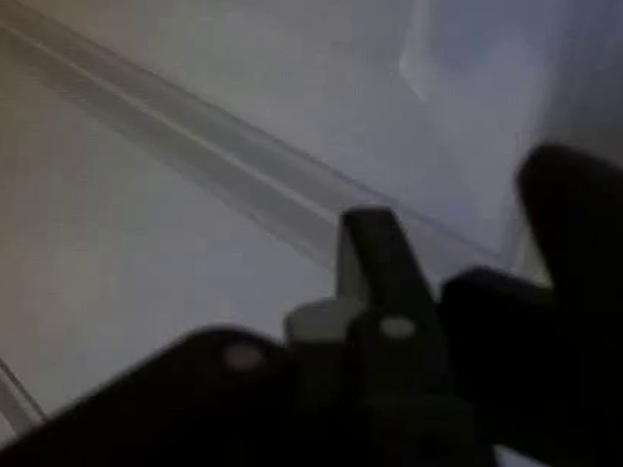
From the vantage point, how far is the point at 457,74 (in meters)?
0.227

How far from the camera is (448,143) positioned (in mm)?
229

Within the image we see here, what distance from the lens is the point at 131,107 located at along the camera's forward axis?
33.3cm

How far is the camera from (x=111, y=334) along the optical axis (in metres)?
0.333

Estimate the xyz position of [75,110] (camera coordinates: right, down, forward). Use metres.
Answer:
(-0.079, -0.041, 0.359)

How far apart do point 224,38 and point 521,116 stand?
0.348 feet

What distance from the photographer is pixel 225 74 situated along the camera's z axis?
11.52 inches

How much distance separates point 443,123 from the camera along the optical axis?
0.230 meters

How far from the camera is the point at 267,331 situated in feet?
0.900

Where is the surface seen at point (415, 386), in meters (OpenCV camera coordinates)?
(0.011, 0.016, 0.118)

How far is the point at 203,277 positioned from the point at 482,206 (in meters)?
0.100

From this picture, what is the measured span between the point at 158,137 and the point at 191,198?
0.089 ft

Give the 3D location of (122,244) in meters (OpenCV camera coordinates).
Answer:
(-0.058, 0.003, 0.331)

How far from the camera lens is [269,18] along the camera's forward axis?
27.8 centimetres

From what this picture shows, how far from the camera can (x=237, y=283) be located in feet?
0.937
